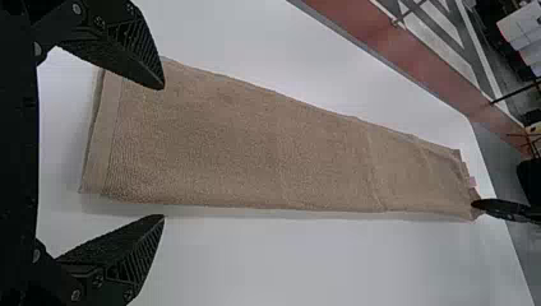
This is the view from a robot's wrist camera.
(1) Is the spot at pixel (429, 45) located more distant from the camera compared to the spot at pixel (486, 59)? Format: JSON
Solution: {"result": false}
(2) Is the spot at pixel (368, 254) located more distant from the camera compared to the spot at pixel (236, 121)? Format: JSON
Solution: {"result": true}
(3) Is the spot at pixel (343, 28) located more distant from the camera compared to the spot at pixel (417, 200)? Format: JSON
Solution: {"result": true}
(4) Give me the direct distance from the spot at pixel (368, 254) to the spot at pixel (343, 28). Report lengths in millimetres. Format: JSON
Solution: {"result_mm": 2438}
